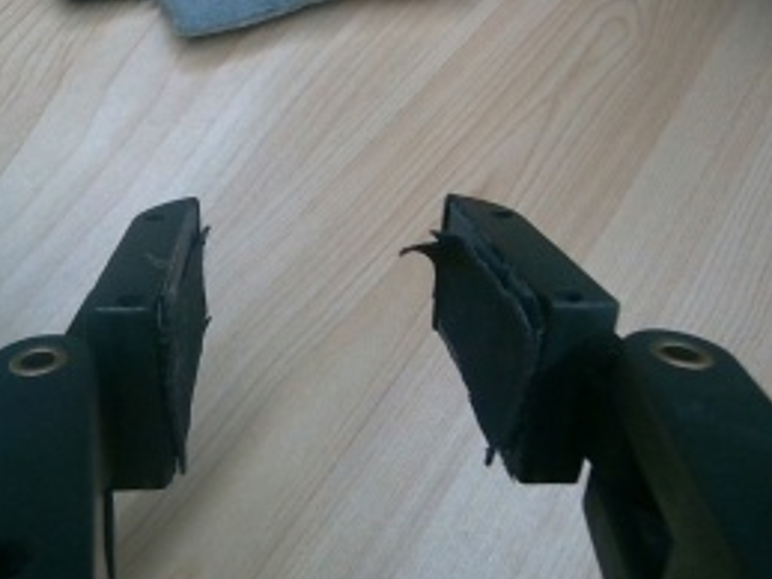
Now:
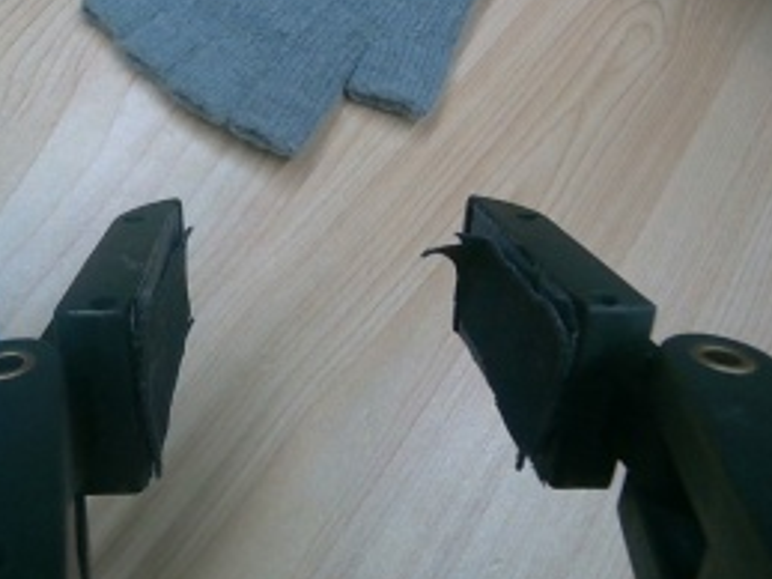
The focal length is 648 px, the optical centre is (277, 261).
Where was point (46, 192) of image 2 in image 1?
[29, 178]
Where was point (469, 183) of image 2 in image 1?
[441, 170]
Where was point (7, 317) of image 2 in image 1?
out of view
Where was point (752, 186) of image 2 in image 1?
[725, 174]
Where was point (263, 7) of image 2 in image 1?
[242, 3]
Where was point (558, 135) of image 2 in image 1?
[531, 125]
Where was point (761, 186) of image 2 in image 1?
[734, 174]
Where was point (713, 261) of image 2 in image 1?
[685, 246]
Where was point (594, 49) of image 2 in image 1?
[569, 42]
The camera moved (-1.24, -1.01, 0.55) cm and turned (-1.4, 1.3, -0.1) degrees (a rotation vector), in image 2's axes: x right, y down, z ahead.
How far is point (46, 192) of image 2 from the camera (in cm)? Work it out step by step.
In image 1: (29, 178)
Lens distortion: small
Without the rotation = (29, 178) rotated by (1.4, -1.3, 0.1) degrees = (11, 161)
Disparity in x = 11 - 46 = -35 px
Pixels from centre = 11 - 277 = -266 px
Depth = (focal length * move right - pixels from centre * move ahead) / disparity = (648 * (-1.24) - (-266) * 0.55) / (-35) = (-803.52 - (-146.3)) / (-35) = -657.22 / (-35) = 18.8 cm
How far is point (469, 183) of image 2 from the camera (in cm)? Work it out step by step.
In image 1: (441, 170)
Lens distortion: small
Without the rotation = (441, 170) rotated by (1.4, -1.3, 0.1) degrees = (426, 155)
Disparity in x = 426 - 469 = -43 px
Pixels from centre = 426 - 277 = 149 px
Depth = (focal length * move right - pixels from centre * move ahead) / disparity = (648 * (-1.24) - 149 * 0.55) / (-43) = (-803.52 - 81.95) / (-43) = -885.47 / (-43) = 20.6 cm
